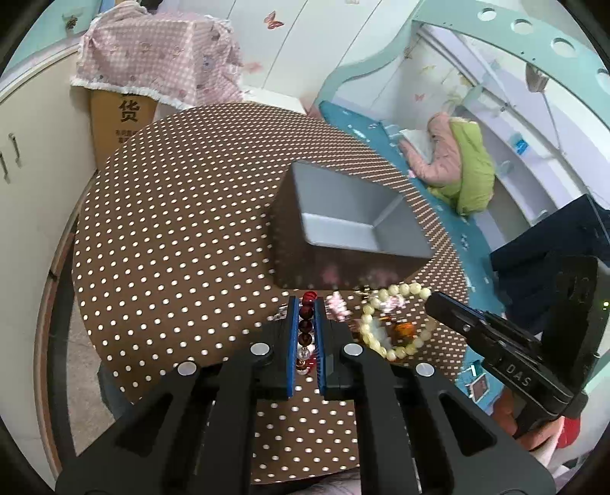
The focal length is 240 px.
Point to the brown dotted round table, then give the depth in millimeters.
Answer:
[172, 229], 190 millimeters

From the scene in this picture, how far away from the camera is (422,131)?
52.26 inches

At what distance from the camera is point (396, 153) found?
1389 millimetres

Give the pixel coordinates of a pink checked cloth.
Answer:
[153, 57]

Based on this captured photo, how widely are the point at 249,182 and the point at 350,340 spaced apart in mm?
226

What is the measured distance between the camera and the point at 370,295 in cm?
23.4

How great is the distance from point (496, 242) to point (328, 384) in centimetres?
181.8

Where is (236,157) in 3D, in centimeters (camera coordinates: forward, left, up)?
(28.2, 9.0, 11.6)

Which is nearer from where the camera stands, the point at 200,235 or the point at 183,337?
the point at 183,337

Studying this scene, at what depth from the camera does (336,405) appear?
15.9cm

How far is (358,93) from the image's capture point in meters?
1.412

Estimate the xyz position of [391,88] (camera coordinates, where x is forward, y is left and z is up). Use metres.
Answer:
(1.377, -0.647, 1.173)

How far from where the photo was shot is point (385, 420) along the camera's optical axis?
0.047 metres

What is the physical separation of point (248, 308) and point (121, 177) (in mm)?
201

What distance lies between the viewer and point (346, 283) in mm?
218

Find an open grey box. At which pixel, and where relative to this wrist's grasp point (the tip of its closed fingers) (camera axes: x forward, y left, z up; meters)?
[336, 232], offset (0.140, -0.036, 0.050)

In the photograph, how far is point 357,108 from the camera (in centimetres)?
151.9

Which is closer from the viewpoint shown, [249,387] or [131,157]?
[249,387]

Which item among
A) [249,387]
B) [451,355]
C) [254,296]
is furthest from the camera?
[451,355]

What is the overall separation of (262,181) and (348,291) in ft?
0.537
